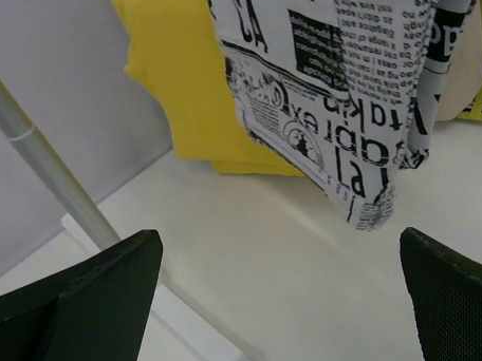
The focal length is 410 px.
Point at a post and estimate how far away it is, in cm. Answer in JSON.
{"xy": [15, 133], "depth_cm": 31.4}
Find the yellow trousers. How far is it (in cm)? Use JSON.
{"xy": [179, 80], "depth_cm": 47.1}
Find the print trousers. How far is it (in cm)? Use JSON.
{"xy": [353, 70], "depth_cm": 24.2}
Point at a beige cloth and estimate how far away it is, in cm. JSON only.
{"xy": [464, 80], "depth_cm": 49.7}
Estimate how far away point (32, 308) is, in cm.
8.0
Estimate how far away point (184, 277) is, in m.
0.50
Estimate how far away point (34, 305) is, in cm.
8.1
